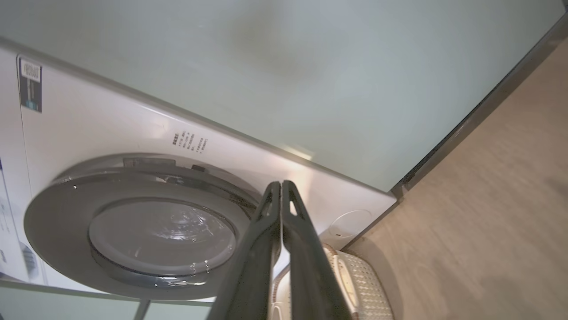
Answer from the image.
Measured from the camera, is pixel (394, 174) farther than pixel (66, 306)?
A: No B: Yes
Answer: A
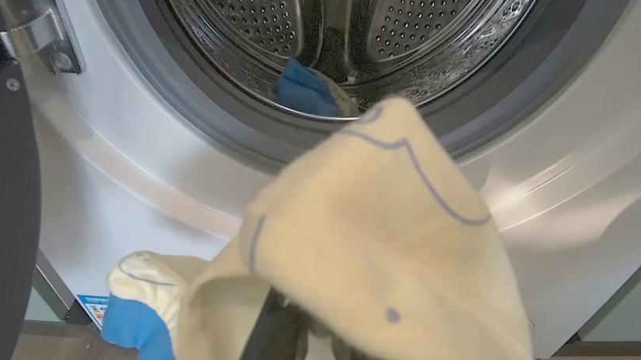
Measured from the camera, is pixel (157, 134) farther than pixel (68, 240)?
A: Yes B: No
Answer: B
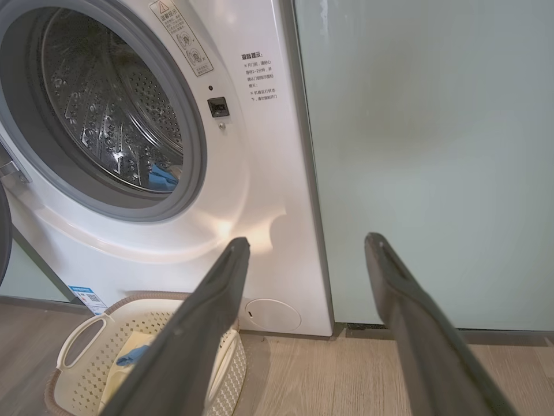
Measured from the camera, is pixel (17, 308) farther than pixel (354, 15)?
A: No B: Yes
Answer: B
